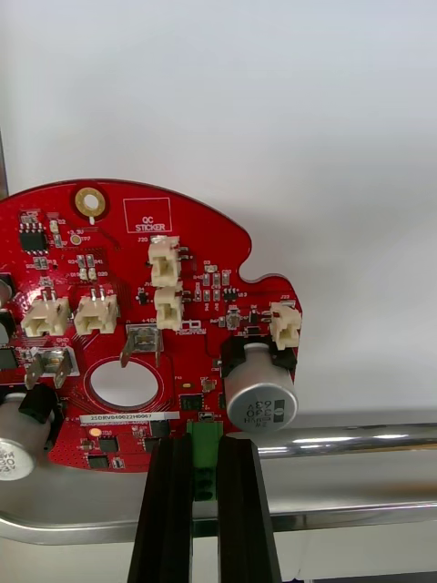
**Question:** Which one is deeper in the image, the round red circuit board @ (137, 301) or the metal tray @ (365, 444)?
A) the round red circuit board
B) the metal tray
**Answer:** B

**Question:** does pixel (200, 243) sit further than 40 mm away from the lens
A) No
B) Yes
**Answer:** B

**Question:** Please give distance of the metal tray @ (365, 444) from the round red circuit board @ (137, 301).
A) 77 mm
B) 122 mm
C) 31 mm
D) 49 mm
**Answer:** B

**Question:** What distance separates pixel (22, 567) from pixel (61, 22)?
A) 237 mm
B) 516 mm
**Answer:** A

